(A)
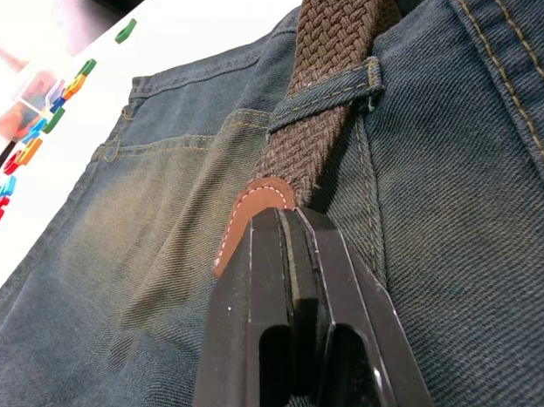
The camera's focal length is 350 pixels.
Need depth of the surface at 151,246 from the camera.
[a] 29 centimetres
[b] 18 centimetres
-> [b]
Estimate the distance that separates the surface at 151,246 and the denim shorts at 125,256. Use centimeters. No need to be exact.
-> 3 centimetres
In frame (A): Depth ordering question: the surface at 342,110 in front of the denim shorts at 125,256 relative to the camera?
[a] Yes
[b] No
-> [a]
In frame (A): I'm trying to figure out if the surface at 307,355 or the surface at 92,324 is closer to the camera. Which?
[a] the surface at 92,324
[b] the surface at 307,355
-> [b]
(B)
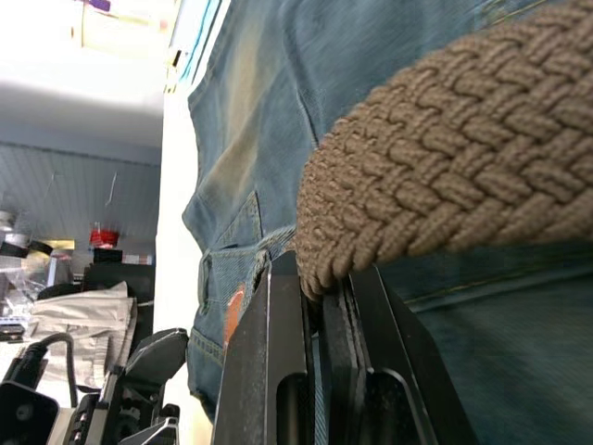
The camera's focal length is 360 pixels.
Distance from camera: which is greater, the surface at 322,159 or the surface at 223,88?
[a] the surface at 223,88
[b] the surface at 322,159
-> [a]
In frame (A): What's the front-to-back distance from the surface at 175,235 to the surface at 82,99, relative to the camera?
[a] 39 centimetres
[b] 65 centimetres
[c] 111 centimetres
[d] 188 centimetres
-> [a]
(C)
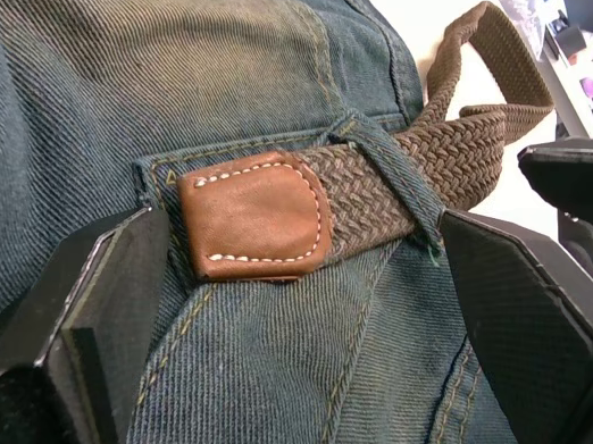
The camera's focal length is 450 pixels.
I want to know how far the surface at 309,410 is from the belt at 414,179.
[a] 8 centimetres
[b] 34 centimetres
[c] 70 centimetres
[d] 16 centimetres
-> [a]
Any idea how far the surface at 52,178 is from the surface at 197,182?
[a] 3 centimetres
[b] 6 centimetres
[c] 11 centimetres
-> [a]
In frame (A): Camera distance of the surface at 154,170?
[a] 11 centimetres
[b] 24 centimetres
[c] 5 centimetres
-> [b]
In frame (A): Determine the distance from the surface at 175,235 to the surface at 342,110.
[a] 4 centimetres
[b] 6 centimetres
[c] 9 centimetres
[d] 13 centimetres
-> [c]
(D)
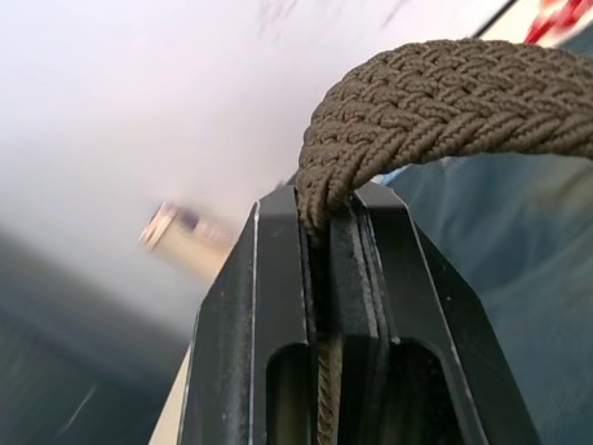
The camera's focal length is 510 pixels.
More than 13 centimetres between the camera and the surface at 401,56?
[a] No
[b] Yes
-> [a]
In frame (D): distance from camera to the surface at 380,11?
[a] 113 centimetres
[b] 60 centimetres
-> [b]
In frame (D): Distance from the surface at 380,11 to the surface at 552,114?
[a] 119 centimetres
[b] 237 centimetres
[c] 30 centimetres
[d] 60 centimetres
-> [d]
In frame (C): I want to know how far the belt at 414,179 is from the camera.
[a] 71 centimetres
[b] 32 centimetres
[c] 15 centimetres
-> [c]
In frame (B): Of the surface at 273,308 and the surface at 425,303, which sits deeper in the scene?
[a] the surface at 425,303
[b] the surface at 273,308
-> [a]
